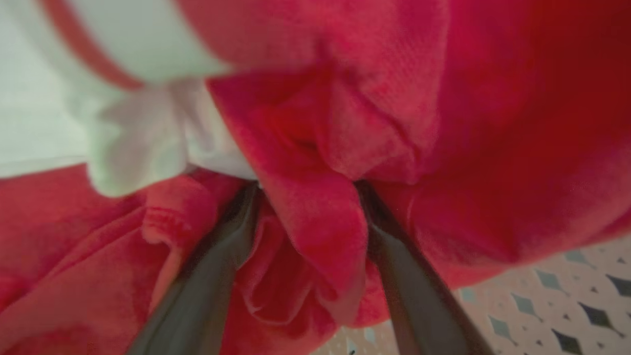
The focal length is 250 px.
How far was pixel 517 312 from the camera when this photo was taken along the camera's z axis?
0.084m

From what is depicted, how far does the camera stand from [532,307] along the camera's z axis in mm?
82

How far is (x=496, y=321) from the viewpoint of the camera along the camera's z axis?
8.8 centimetres

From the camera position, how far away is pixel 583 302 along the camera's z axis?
0.238ft

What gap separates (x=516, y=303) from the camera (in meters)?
0.086

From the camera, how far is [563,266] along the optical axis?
0.079m

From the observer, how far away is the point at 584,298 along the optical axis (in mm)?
73
